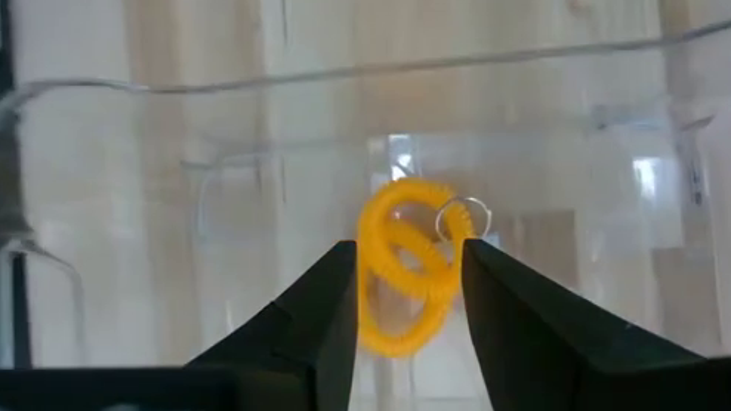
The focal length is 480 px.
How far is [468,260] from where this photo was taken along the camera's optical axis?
0.335 feet

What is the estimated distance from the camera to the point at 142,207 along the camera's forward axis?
0.24 m

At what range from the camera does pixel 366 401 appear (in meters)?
0.22

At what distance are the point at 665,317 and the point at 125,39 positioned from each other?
282 mm

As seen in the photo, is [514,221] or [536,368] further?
[514,221]

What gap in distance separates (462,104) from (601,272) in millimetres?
94

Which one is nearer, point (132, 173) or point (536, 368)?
point (536, 368)

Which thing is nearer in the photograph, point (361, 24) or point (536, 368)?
point (536, 368)

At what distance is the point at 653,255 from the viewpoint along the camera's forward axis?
20.0cm

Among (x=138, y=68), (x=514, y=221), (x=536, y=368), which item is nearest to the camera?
(x=536, y=368)

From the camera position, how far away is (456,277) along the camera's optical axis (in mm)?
194

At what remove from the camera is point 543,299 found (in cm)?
7.7

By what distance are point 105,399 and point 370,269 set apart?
0.566ft

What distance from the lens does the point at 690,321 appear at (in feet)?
0.65

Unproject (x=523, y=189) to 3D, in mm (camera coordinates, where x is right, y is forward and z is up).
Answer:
(69, 209, 7)

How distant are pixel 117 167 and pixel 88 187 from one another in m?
0.02

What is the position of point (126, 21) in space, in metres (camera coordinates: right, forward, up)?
(-0.121, 0.240, 0.093)

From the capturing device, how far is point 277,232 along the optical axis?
22.9cm

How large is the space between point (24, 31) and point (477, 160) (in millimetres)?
243

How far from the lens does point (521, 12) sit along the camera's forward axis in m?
0.21

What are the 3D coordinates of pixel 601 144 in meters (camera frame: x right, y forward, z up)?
(0.101, 0.202, 0.026)

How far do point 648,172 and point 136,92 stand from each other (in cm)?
24.1

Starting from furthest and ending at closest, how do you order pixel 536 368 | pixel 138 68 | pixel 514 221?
pixel 138 68 > pixel 514 221 > pixel 536 368
